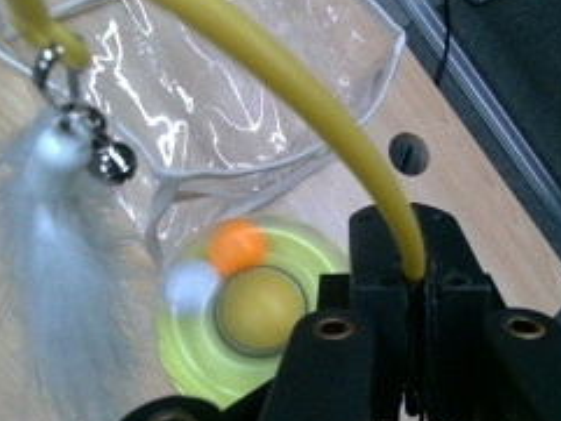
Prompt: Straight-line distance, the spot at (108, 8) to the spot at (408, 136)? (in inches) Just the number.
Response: 12.6

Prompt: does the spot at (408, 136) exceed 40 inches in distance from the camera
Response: no

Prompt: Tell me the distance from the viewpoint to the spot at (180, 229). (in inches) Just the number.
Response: 18.3

